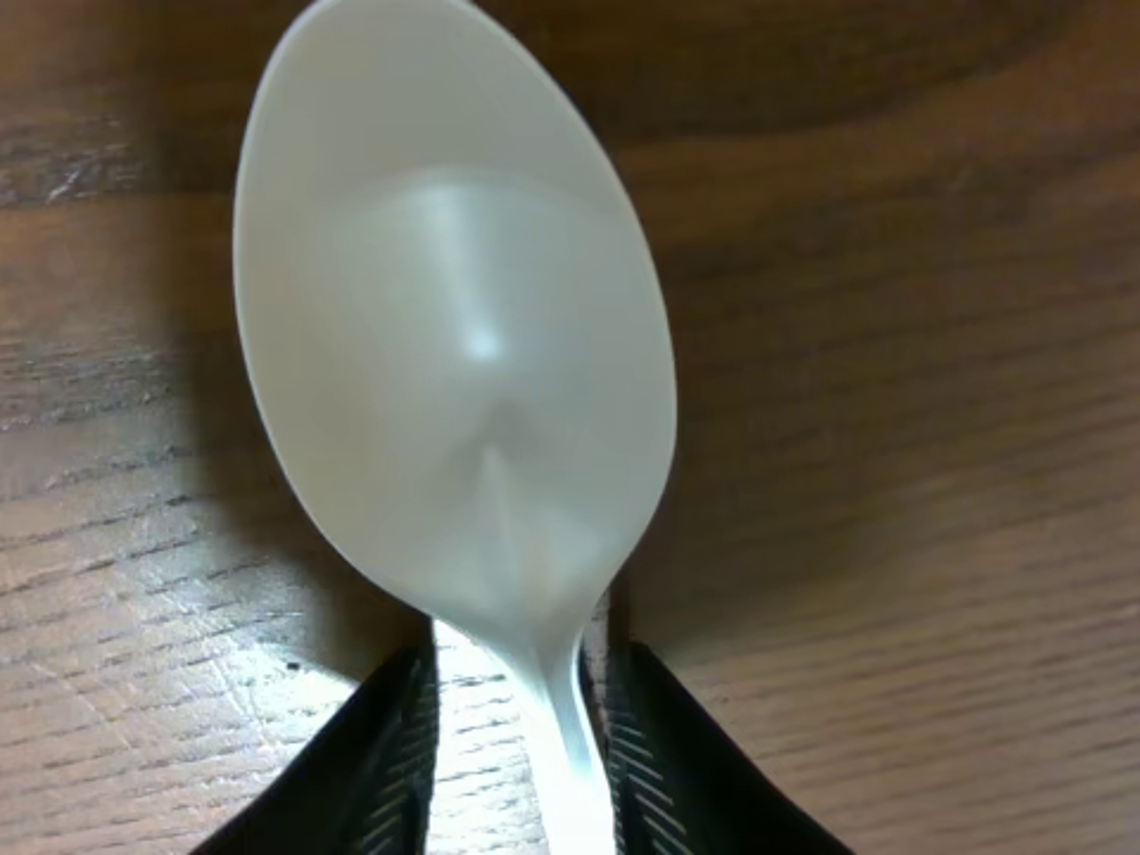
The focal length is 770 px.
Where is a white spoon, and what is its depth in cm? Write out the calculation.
Pixel: (450, 305)
Edges: (269, 427), (673, 427)
Span in the image = 673 - 269 = 404 px
Physical span ≈ 4.2 cm
Depth = focal length × physical span / span in the image = 770 × 4.2 / 404 = 8.0 cm
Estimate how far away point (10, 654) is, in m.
0.09
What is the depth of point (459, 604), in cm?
8.8
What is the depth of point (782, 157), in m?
0.08
